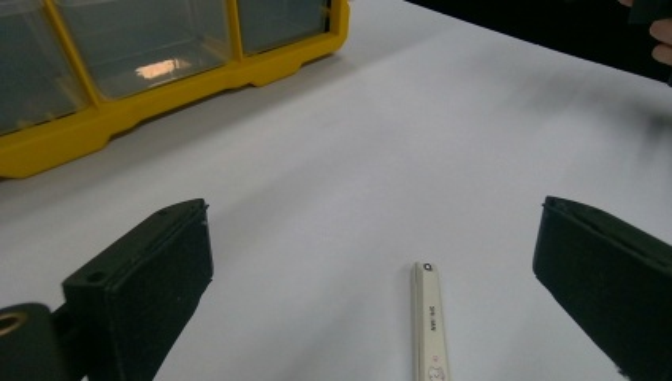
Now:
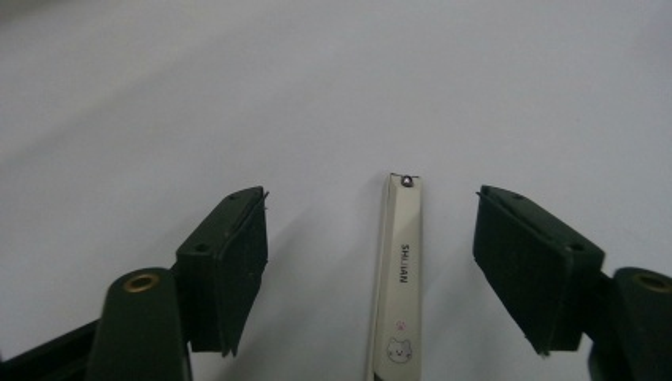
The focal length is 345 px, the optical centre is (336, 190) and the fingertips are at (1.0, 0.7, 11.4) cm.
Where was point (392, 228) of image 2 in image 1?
[421, 299]
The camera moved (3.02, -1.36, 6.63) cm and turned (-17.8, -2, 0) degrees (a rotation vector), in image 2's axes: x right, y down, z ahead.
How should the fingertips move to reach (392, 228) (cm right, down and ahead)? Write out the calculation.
In image 1: (421, 299)
Lens distortion: small
Corrected for the turn = (421, 299) rotated by (17.8, 2, 0) degrees = (430, 189)
Disparity in y = 189 - 228 = -39 px
Pixels from centre = 189 - 190 = -1 px
Depth = (focal length × move down - pixels from centre × move ahead) / disparity = (345 × (-1.36) - (-1) × 6.63) / (-39) = (-469.2 - (-6.63)) / (-39) = -462.57 / (-39) = 11.9 cm
Right of the camera = (x - centre x) × depth / focal length = (392 - 336) × 11.9 / 345 = 1.9 cm
Down from the camera = (y - centre y) × depth / focal length = (228 - 190) × 11.9 / 345 = 1.3 cm
From the fingertips = (right, down, depth) - fingertips = (1.9, 1.3, 11.9) - (1.0, 0.7, 11.4) = (0.9, 0.6, 0.5) cm
Would the fingertips close on that exact spot? yes
